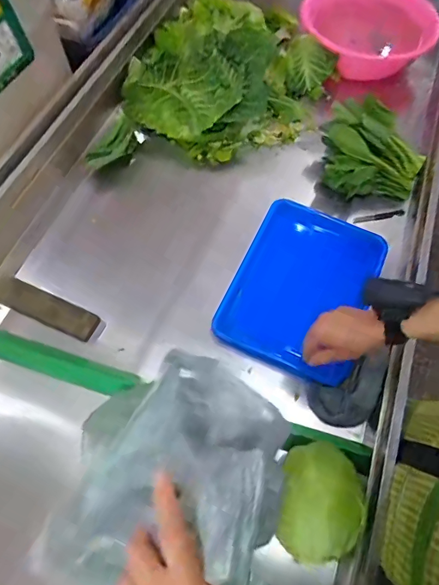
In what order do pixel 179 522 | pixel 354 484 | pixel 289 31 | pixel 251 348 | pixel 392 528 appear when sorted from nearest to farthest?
pixel 179 522 < pixel 392 528 < pixel 354 484 < pixel 251 348 < pixel 289 31

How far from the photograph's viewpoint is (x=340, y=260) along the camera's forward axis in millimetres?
736

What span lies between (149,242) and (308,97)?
55.1 centimetres

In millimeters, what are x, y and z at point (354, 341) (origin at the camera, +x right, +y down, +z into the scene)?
(176, 63, 491)

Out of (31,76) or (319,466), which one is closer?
(319,466)

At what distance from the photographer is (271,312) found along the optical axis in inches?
28.20

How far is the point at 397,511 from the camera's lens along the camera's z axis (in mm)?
447

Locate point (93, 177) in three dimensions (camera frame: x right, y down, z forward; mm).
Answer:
(-271, -248, 838)

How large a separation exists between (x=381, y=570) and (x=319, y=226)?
555mm

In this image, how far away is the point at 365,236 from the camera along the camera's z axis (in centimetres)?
75.7

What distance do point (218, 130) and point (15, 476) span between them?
904mm

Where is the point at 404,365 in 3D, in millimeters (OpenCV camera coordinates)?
(281, 110, 568)

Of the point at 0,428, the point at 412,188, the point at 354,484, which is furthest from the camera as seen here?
the point at 0,428

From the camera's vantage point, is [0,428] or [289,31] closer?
[0,428]

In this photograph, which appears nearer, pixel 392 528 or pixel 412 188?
pixel 392 528

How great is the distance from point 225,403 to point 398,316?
0.859 ft

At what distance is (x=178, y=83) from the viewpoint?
2.710 ft

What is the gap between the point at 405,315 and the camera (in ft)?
1.475

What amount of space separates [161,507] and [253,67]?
0.886m

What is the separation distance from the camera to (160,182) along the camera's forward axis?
84.7cm

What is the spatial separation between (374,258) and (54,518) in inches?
35.57

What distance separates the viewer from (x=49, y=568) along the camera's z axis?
79.7cm

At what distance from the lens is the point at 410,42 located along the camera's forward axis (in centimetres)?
105.1
